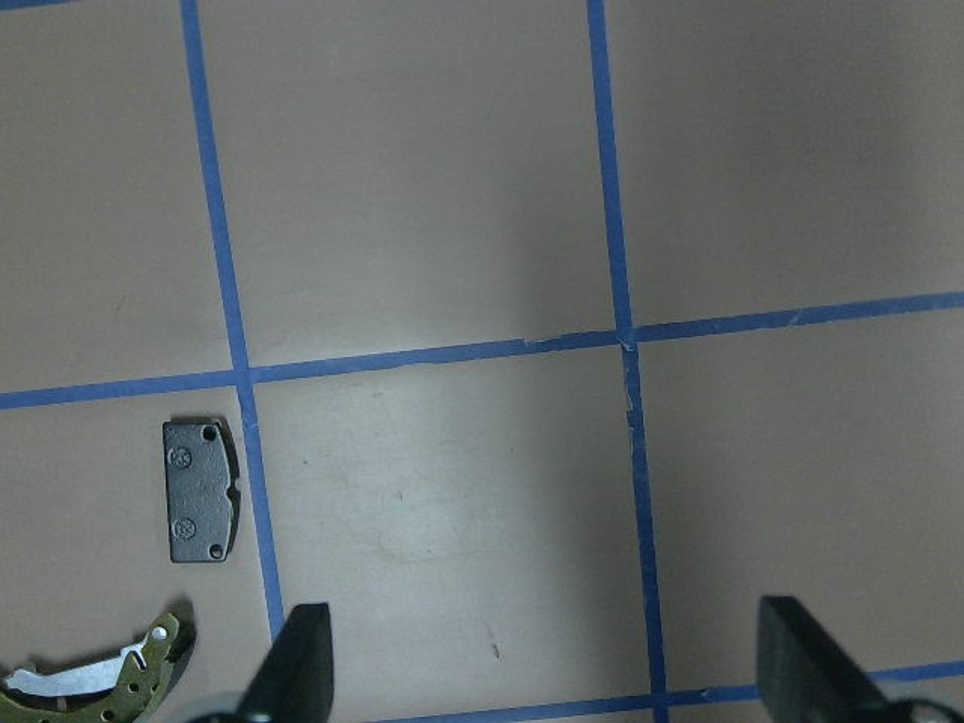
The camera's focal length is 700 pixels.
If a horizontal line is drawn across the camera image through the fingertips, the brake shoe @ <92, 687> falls below it.
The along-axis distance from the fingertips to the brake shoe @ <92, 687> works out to 26 centimetres.
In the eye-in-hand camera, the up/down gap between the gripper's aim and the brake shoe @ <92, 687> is 18 centimetres down.
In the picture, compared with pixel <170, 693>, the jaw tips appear higher.
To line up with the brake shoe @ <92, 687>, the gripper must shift left.
